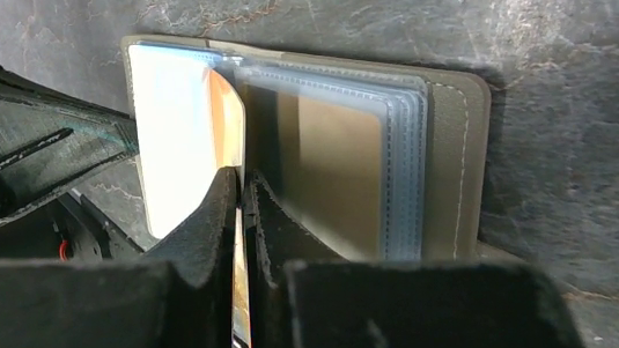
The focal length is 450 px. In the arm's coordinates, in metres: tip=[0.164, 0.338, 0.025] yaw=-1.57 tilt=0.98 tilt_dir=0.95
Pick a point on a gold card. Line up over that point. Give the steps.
Gold card: pixel (225, 118)
Going straight down, the gripper lands at: (277, 164)
Error right in the image ≈ -0.018 m
Error up in the image ≈ 0.014 m
Image right, in the arm's axes = (cos(yaw), sin(yaw)) = (cos(-1.57), sin(-1.57)) = (0.001, -1.000)
Image up, in the arm's axes = (-sin(yaw), cos(yaw)) = (1.000, 0.001)
Move = error right · image right + error up · image up = -0.018 · (0.001, -1.000) + 0.014 · (1.000, 0.001) = (0.014, 0.018) m
Target = tip + move = (0.164, 0.338) + (0.014, 0.018) = (0.178, 0.356) m
Distance to move = √(0.014² + 0.018²) = 0.023 m
Lined up already (within 0.02 m)? 0.023 ≥ 0.02, so no
